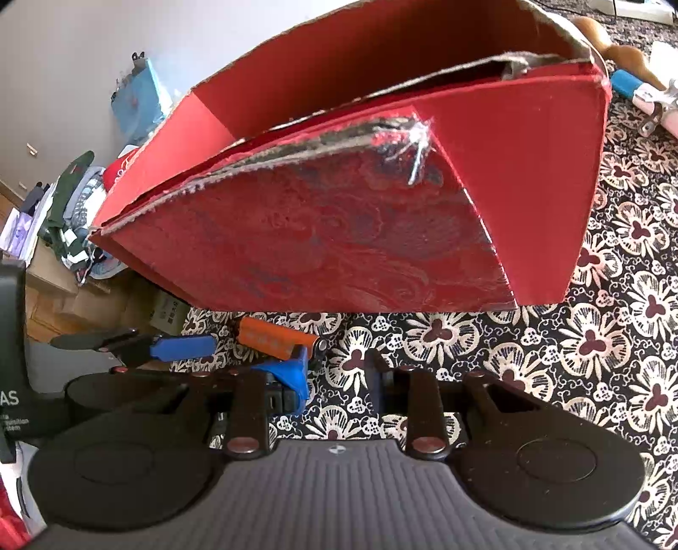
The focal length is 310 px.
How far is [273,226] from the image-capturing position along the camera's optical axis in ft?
0.390

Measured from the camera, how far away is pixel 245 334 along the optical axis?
21.4 centimetres

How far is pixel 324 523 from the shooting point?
0.038 m

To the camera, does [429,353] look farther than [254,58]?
No

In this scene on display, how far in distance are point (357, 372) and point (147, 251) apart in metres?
0.145

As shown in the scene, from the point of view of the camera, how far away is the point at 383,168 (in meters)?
0.081

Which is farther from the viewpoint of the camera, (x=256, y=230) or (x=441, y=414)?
(x=256, y=230)

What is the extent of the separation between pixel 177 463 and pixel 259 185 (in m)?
0.083

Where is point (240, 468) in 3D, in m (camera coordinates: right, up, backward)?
(-0.018, -0.036, -0.049)

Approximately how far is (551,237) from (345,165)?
76mm

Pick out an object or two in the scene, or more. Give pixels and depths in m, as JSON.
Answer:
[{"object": "block", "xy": [275, 337], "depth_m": 0.201}]

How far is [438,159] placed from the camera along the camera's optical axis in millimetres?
76

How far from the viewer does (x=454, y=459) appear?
5.1 centimetres

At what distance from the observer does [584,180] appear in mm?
67

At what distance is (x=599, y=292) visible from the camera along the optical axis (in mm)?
126

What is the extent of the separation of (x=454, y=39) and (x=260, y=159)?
20.3 cm

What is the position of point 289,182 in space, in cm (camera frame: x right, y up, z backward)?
(-1.5, 2.9, -9.4)

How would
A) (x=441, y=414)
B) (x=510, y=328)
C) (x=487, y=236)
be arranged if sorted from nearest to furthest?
(x=441, y=414)
(x=487, y=236)
(x=510, y=328)
